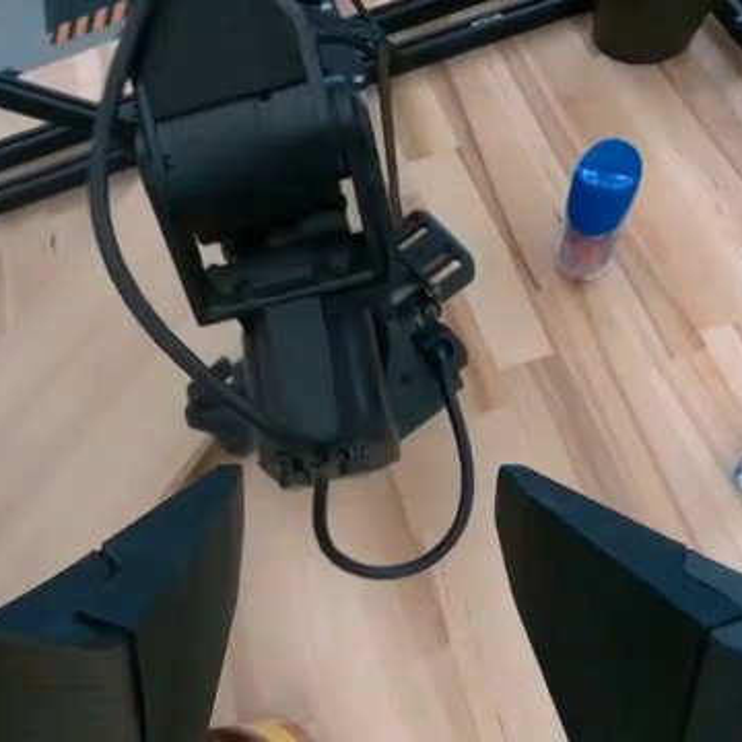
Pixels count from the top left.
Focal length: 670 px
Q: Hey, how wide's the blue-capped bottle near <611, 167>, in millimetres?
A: That'd be about 37 millimetres.
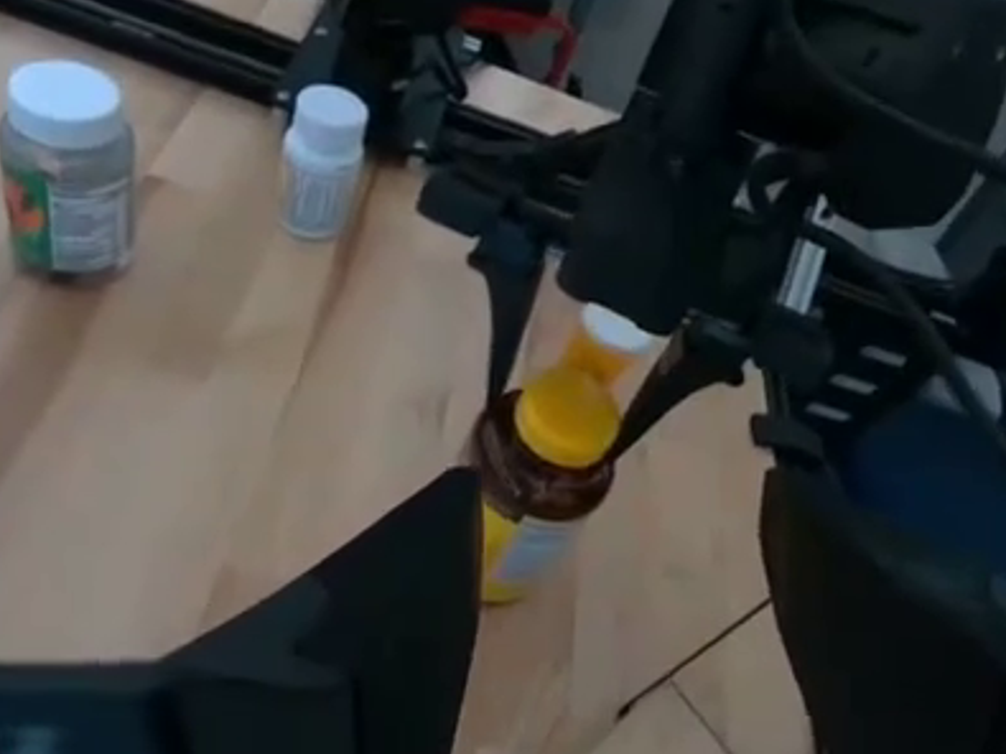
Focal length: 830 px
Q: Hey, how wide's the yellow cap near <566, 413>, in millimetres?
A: That'd be about 45 millimetres.
